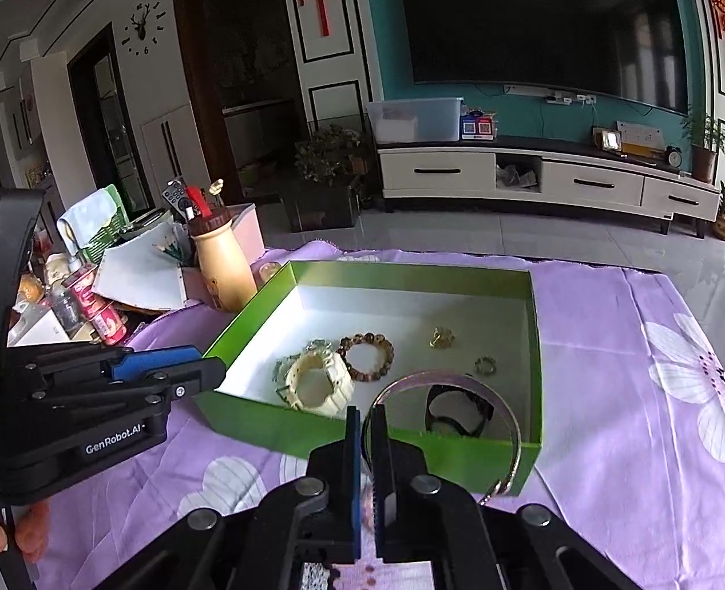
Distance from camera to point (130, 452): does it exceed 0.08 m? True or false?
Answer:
True.
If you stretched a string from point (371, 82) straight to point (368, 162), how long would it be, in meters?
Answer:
0.51 m.
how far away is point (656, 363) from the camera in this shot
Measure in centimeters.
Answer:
28 cm.
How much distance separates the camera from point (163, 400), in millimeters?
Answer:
121 mm.
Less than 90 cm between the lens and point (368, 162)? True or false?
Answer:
False.
